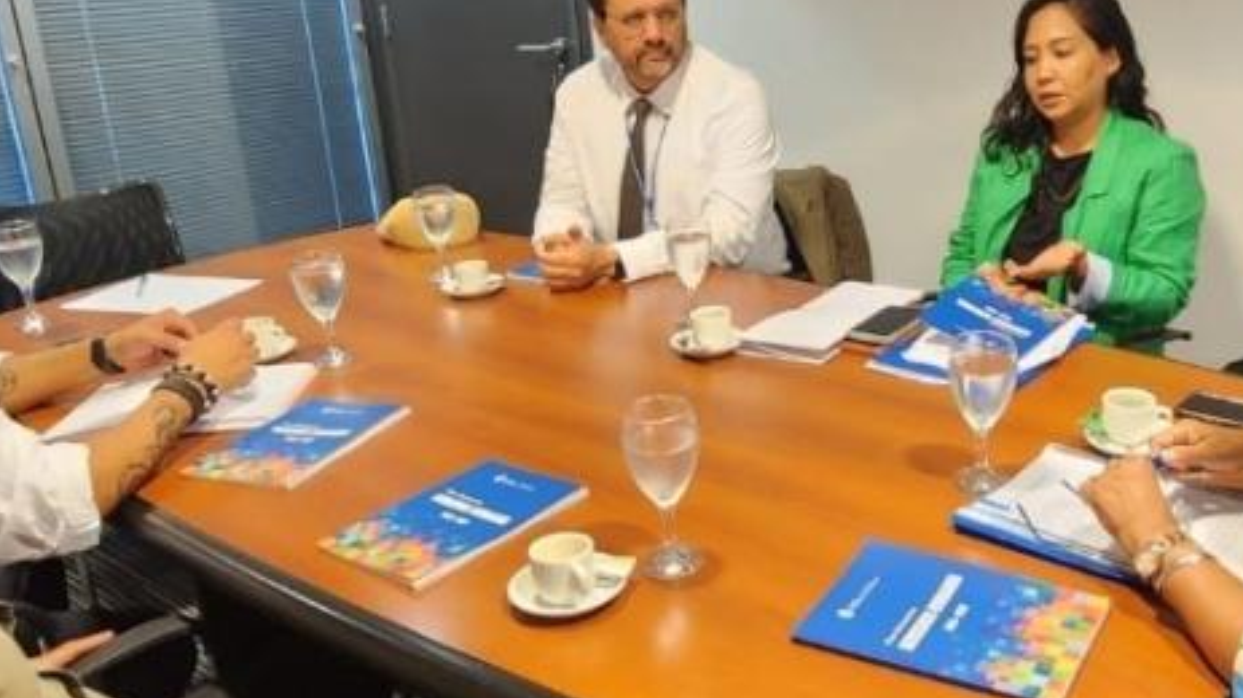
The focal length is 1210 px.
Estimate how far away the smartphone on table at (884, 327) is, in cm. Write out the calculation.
Opposite edges: (856, 343), (919, 303)
Physical span ≈ 11.9 cm
Apparent span = √((919 − 856)² + (343 − 303)²) = 75 px
Distance from the camera = focal length × physical span ÷ apparent span = 1210 × 11.9 ÷ 75 = 192.0 cm
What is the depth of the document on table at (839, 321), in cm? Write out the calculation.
Opposite edges: (740, 353), (921, 290)
Physical span ≈ 31.2 cm
Apparent span = √((921 − 740)² + (353 − 290)²) = 192 px
Distance from the camera = focal length × physical span ÷ apparent span = 1210 × 31.2 ÷ 192 = 196.6 cm
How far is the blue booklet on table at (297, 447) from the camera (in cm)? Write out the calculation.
Opposite edges: (188, 470), (406, 410)
Physical span ≈ 30.7 cm
Apparent span = √((406 − 188)² + (470 − 410)²) = 226 px
Distance from the camera = focal length × physical span ÷ apparent span = 1210 × 30.7 ÷ 226 = 164.4 cm
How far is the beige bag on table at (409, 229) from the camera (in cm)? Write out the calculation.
Opposite edges: (375, 229), (482, 214)
Physical span ≈ 24.0 cm
Apparent span = √((482 − 375)² + (229 − 214)²) = 108 px
Distance from the camera = focal length × physical span ÷ apparent span = 1210 × 24.0 ÷ 108 = 268.9 cm
